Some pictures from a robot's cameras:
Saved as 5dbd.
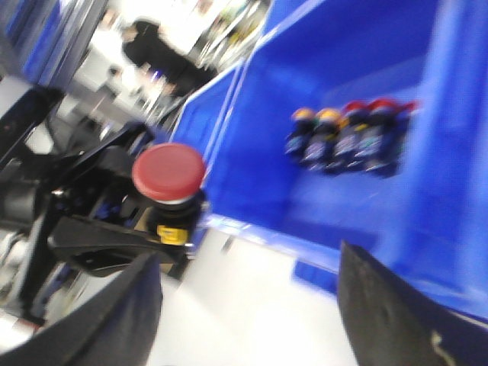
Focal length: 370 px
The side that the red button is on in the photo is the left.
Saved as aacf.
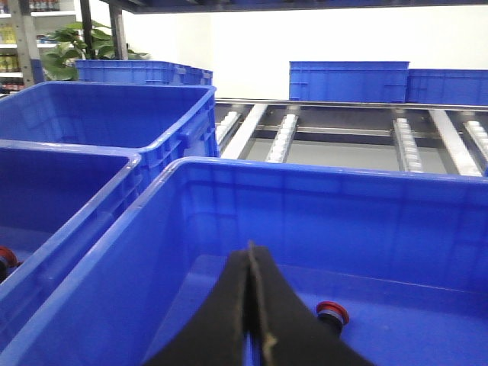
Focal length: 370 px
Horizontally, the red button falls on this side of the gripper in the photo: right
